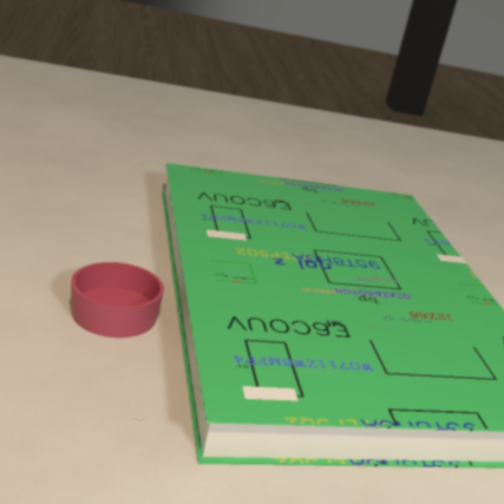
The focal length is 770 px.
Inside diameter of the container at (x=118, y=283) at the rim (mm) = 28
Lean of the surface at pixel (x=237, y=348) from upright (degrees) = 90
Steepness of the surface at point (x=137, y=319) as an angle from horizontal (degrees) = 85
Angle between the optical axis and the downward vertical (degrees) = 64
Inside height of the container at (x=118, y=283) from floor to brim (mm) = 9
